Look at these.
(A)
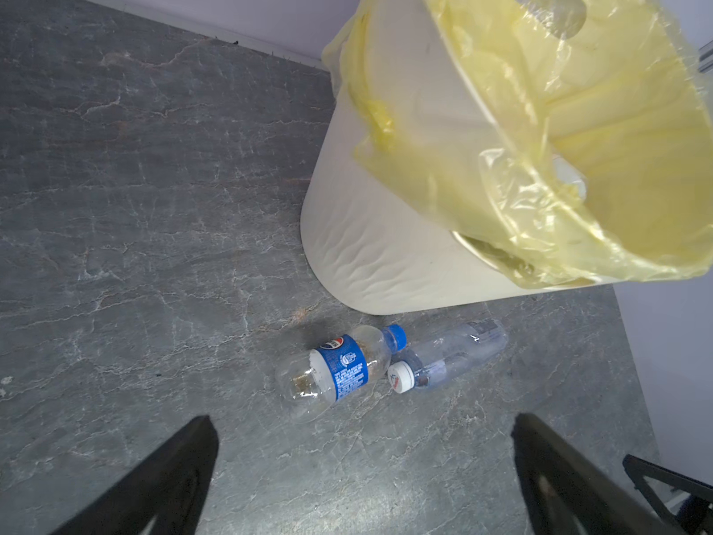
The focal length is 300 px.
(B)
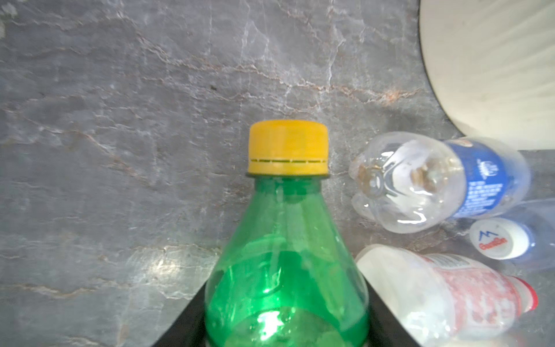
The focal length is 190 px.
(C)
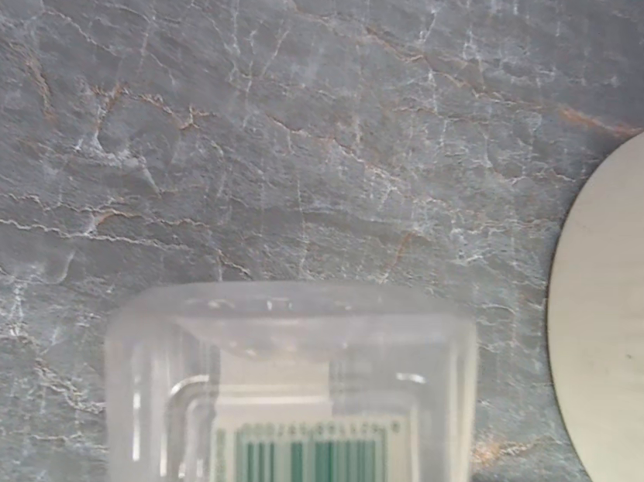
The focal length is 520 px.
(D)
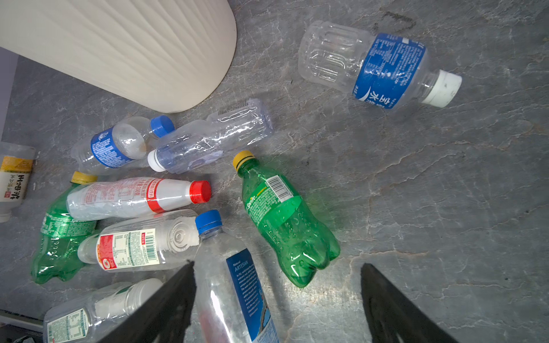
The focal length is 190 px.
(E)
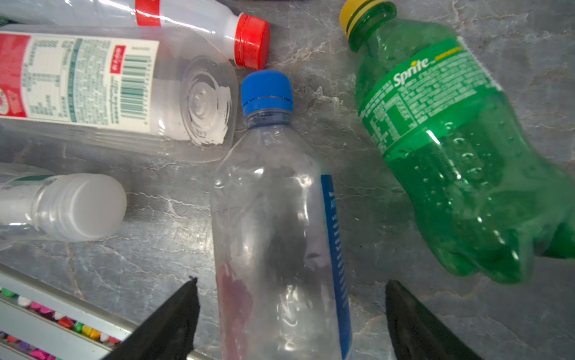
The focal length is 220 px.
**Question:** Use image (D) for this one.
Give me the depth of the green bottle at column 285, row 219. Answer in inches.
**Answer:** 7.6

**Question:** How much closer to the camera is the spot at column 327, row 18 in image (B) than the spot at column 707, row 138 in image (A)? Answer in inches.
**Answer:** 2.2

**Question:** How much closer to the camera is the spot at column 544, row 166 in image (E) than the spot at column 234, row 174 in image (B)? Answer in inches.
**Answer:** 2.0

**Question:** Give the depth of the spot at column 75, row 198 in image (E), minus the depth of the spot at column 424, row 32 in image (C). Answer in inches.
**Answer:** -5.4

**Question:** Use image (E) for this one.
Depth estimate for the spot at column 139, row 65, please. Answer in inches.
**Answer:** 3.7

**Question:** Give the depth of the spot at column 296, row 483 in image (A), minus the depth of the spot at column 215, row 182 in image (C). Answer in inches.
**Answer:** 4.1

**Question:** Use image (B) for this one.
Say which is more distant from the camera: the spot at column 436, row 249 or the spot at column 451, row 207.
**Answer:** spot at column 436, row 249

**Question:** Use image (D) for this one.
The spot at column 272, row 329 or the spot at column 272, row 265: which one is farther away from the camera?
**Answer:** spot at column 272, row 265

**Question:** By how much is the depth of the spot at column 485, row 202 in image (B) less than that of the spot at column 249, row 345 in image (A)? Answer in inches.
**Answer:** 8.3

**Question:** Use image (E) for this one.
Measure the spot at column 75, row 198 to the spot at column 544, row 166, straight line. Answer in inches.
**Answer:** 9.3

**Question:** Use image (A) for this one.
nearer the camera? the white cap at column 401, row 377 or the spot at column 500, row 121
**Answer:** spot at column 500, row 121

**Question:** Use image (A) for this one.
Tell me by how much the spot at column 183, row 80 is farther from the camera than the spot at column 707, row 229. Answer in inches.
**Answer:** 8.1

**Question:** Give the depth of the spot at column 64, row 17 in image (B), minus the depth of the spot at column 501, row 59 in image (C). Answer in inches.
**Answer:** -6.5

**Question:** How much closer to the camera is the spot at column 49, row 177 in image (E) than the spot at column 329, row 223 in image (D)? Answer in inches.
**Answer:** 4.0

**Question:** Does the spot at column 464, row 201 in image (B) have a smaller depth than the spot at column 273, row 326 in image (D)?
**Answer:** Yes

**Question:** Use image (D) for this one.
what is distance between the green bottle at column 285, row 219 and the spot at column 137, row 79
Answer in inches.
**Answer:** 9.3

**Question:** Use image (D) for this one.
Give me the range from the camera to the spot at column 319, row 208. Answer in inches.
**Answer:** 9.6

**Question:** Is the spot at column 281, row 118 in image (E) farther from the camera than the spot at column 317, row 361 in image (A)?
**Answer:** No

